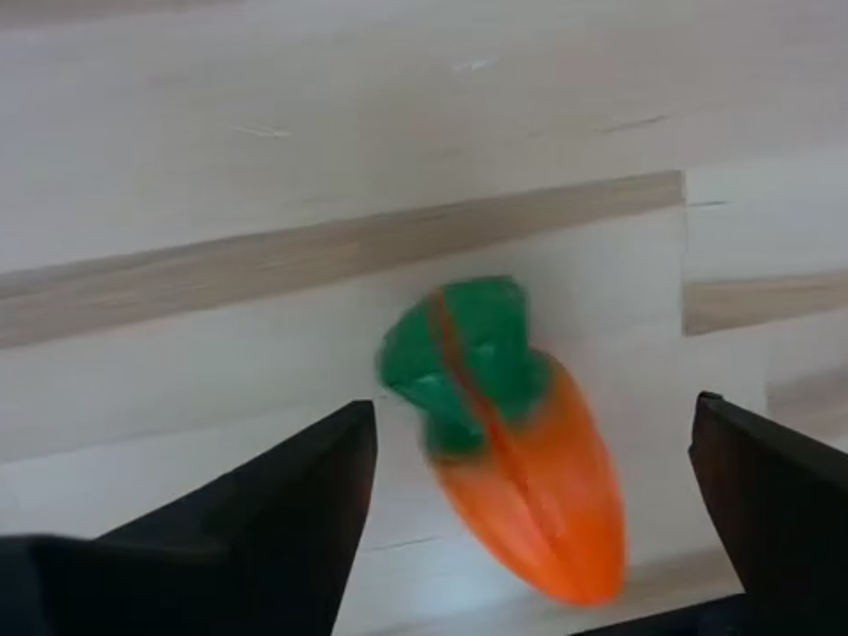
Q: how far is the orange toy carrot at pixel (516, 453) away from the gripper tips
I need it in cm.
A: 0.8 centimeters
